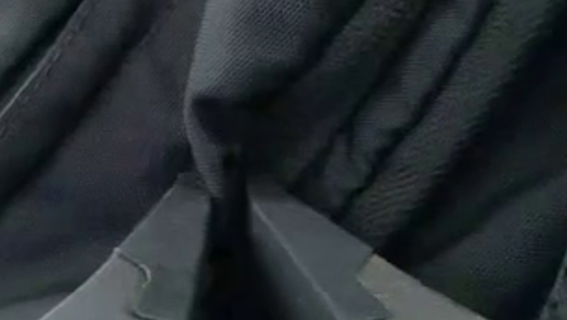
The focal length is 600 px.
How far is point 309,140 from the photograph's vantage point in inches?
3.82

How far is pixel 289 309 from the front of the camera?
0.076m

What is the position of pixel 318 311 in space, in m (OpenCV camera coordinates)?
(0.003, 0.016, 0.068)

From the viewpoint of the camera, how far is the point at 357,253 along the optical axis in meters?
0.078

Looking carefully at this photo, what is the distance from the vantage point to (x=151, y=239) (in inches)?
3.02

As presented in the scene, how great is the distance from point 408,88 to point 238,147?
1.06 inches

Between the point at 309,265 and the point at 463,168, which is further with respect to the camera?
the point at 463,168

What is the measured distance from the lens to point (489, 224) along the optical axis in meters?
0.106

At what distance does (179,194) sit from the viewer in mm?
93

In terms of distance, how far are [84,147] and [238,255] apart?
39 mm

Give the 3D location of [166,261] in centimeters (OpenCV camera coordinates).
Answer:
(-1.4, 1.2, 7.1)

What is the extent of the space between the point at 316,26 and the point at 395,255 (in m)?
0.041

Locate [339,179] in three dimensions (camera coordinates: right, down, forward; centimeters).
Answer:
(0.8, 0.3, 9.8)

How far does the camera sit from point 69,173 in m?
0.115

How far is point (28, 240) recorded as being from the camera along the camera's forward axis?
121mm

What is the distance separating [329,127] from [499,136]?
0.094 ft

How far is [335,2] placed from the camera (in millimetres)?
87

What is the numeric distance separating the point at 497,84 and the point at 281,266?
0.044 metres

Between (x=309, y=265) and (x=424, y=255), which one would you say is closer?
(x=309, y=265)
